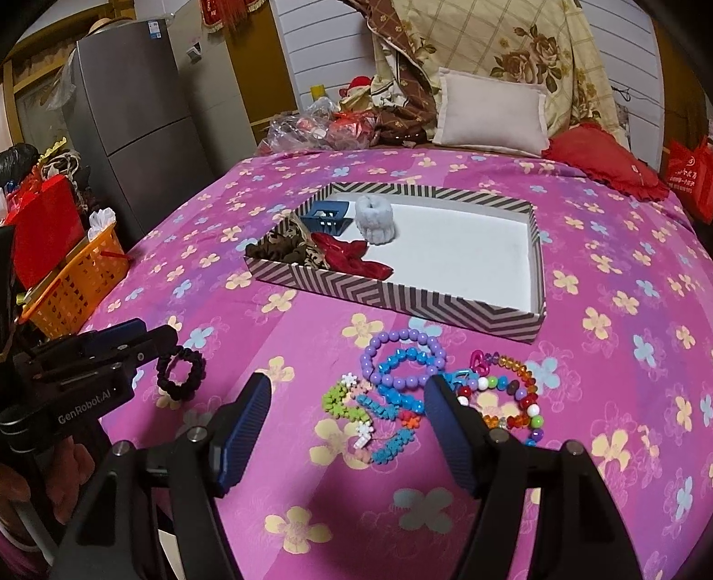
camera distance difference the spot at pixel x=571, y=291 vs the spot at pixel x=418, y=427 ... 6.6 cm
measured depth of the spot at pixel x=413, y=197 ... 41.4 cm
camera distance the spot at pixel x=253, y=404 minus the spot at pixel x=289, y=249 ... -25.8 cm
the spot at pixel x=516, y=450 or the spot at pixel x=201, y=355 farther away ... The spot at pixel x=201, y=355
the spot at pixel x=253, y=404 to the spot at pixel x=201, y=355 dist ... 21.8 cm
